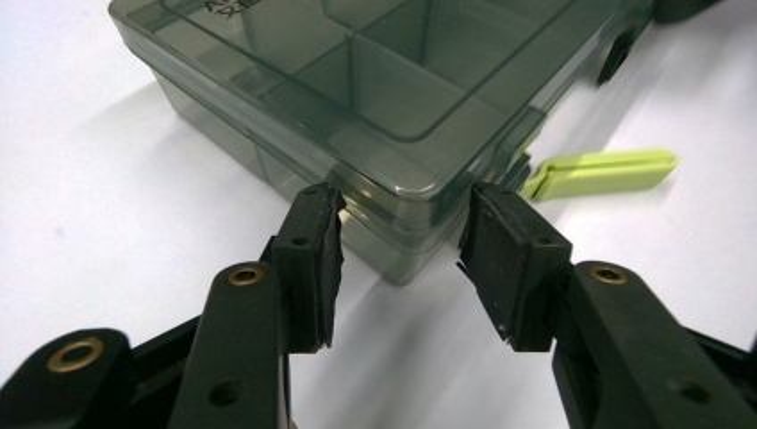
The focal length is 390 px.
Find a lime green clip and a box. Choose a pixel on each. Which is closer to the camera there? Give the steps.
Lime green clip: at (607, 170), depth ~ 14.3 cm
Box: at (393, 117), depth ~ 9.9 cm
Compare the depths: 9.9 < 14.3
Closer to the camera: box
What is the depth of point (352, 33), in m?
0.126
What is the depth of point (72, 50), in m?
0.190
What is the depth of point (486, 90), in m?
0.107
